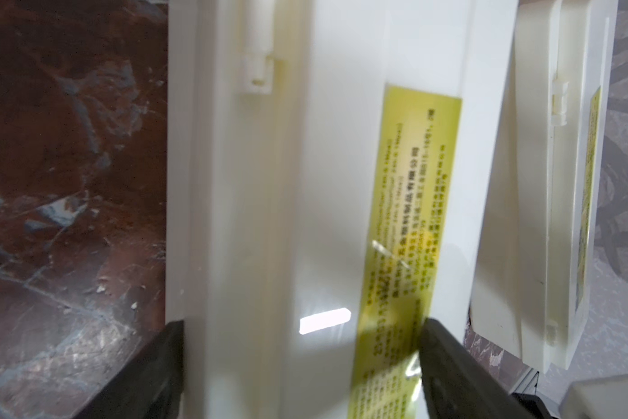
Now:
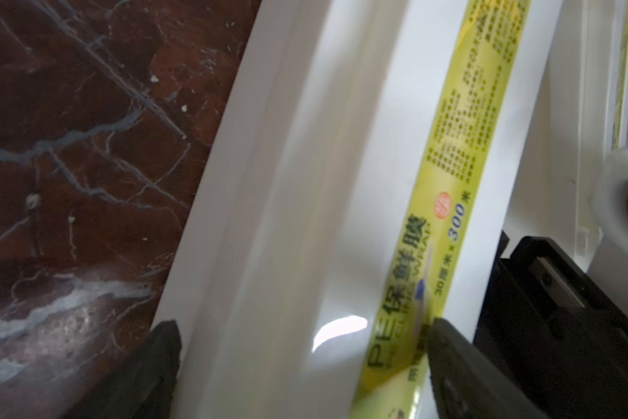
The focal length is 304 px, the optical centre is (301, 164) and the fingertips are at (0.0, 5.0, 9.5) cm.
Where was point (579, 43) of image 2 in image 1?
[543, 165]
